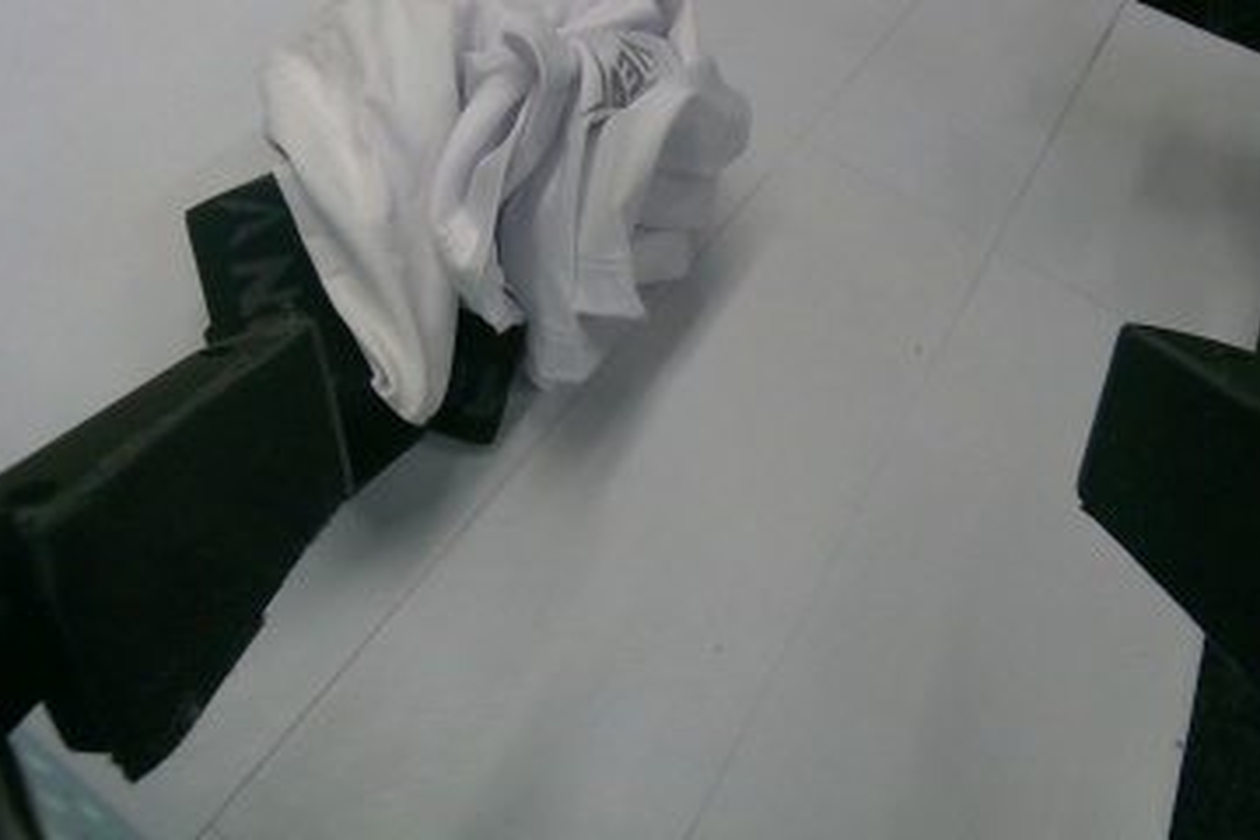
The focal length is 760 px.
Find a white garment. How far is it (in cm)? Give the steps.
Pixel: (505, 134)
Endpoints: (304, 233), (747, 115)
Apparent span = √((747 - 304)² + (233 - 115)²) = 458 px
Physical span ≈ 12.8 cm
Distance = focal length · physical span / apparent span = 760 · 12.8 / 458 = 21.2 cm
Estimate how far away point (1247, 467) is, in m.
0.07
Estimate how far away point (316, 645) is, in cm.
19.0
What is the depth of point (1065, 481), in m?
0.26
